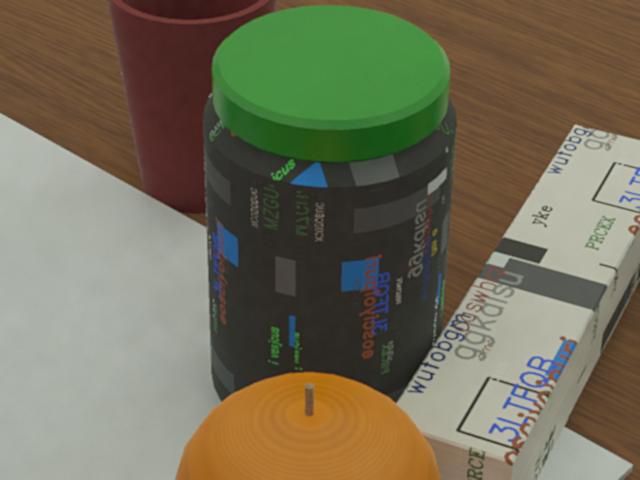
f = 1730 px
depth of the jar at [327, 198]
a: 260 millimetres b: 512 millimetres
b
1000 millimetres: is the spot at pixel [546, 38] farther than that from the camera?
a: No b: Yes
a
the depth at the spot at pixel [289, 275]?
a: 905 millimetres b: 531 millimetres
b
